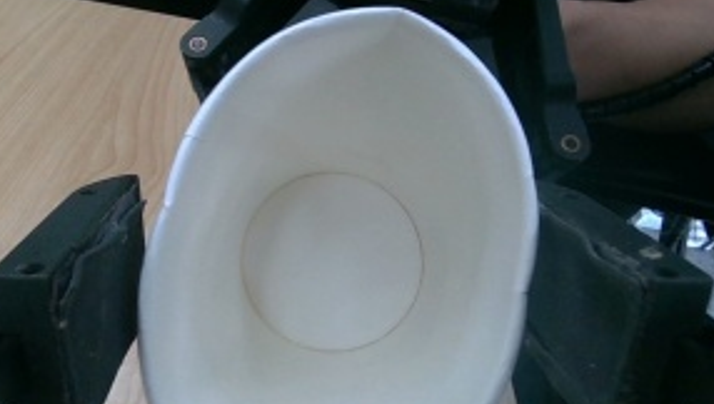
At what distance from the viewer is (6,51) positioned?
35.5 centimetres

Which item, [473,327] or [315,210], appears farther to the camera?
[315,210]

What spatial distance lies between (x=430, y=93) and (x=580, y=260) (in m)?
0.036

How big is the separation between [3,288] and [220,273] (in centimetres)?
4.2

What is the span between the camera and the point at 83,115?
32.8cm

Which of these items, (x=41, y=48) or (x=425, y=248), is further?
(x=41, y=48)

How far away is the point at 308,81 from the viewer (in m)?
0.094

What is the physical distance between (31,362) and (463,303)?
7.0 centimetres

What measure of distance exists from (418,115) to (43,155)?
0.904 feet

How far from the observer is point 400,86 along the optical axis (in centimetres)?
9.6

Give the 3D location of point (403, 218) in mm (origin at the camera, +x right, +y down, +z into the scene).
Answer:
(9, 4, 116)

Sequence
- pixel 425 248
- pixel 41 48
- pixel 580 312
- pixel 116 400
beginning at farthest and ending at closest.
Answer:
pixel 41 48, pixel 116 400, pixel 425 248, pixel 580 312

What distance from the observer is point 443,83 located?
3.62 inches

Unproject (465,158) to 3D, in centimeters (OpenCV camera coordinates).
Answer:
(1.8, -0.7, 9.6)

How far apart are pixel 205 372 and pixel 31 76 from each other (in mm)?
337

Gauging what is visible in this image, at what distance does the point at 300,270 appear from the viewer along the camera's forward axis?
4.64 inches

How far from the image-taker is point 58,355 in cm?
6.9

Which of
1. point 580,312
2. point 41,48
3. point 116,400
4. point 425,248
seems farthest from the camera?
point 41,48

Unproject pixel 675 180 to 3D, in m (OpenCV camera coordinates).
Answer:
(0.216, -0.014, 0.400)

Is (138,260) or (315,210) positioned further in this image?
(315,210)

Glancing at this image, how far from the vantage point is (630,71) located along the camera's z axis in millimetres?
326

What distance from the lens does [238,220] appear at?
10.8 centimetres
